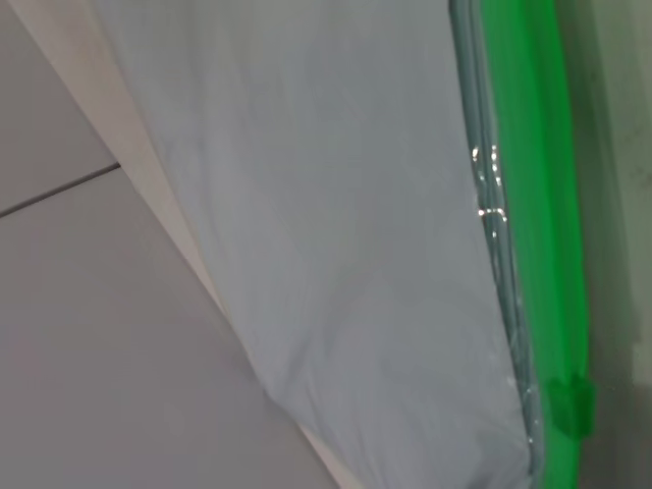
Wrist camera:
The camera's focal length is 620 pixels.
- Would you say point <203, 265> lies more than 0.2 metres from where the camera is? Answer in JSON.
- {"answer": true}
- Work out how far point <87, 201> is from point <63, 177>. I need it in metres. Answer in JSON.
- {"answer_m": 0.021}
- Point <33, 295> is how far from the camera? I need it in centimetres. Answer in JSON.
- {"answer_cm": 32.8}
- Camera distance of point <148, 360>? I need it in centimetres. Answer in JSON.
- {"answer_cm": 32.6}
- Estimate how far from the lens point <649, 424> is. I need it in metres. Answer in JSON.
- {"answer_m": 0.147}
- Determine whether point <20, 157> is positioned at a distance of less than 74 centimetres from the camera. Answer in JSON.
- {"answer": true}
